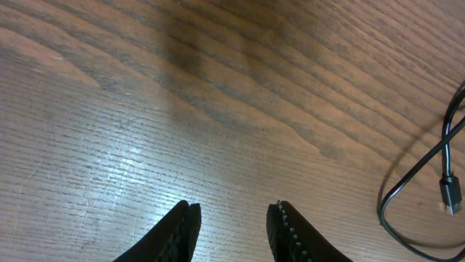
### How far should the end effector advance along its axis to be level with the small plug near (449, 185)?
4.2 inches

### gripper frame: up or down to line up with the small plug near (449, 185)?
down

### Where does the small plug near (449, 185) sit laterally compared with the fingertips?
8.1 inches right

